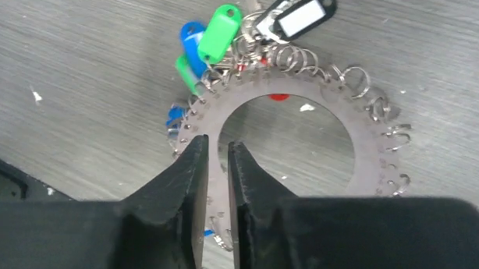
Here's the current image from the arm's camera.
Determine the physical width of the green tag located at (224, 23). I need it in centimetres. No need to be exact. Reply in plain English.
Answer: The green tag located at (224, 23): about 2 cm.
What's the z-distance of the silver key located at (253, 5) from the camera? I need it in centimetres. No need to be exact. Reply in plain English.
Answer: That's 26 cm.
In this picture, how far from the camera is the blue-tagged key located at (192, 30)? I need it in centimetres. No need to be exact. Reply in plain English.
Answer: Roughly 27 cm.
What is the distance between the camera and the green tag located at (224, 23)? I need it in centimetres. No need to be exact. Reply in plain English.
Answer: Approximately 25 cm.
